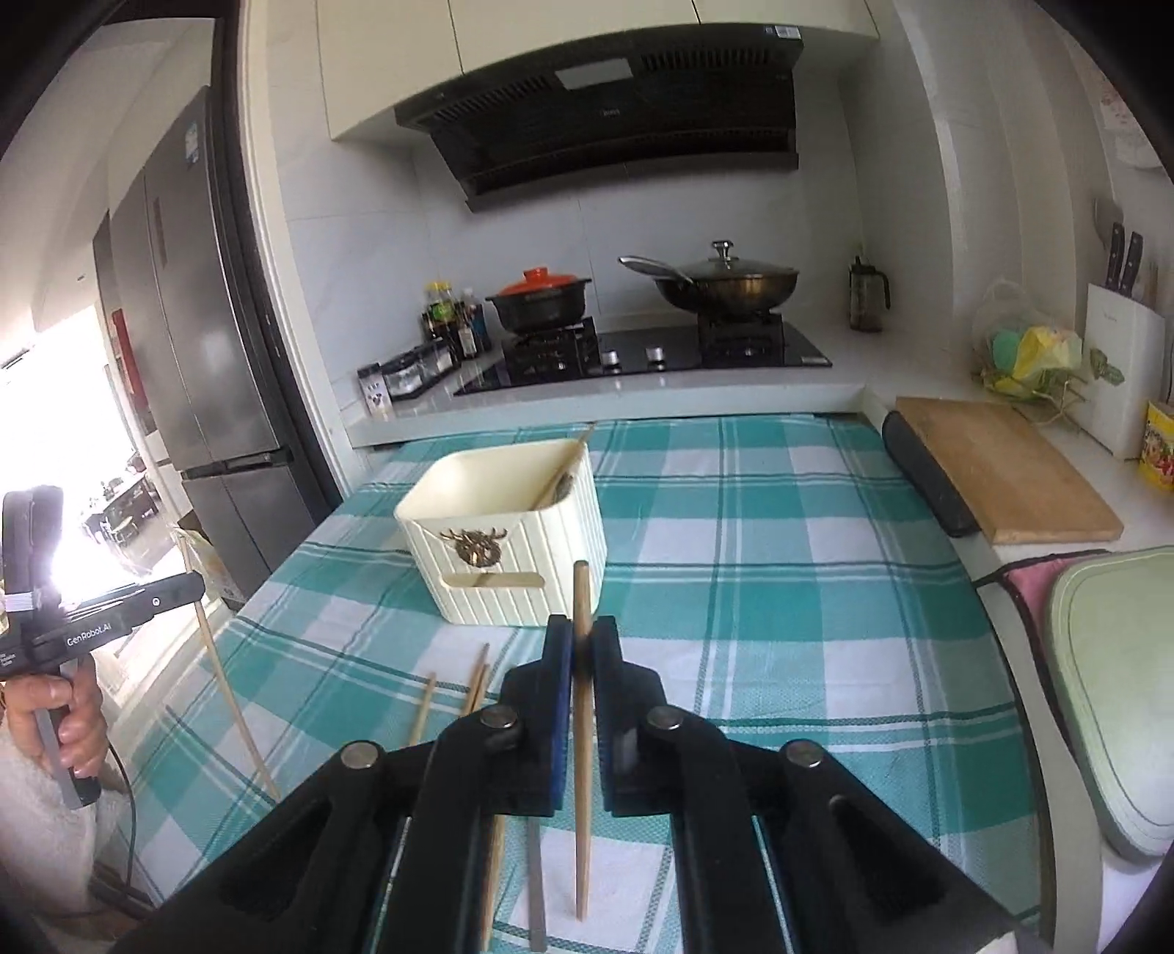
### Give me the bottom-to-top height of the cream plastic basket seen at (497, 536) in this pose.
Its top is 124 mm up.

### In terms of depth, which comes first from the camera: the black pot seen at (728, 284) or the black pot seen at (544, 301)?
The black pot seen at (728, 284), by the look of it.

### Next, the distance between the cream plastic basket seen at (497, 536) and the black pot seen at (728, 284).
684 mm or so.

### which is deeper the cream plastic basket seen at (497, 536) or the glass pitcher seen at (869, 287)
Probably the glass pitcher.

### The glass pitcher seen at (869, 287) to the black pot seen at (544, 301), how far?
approx 801 mm

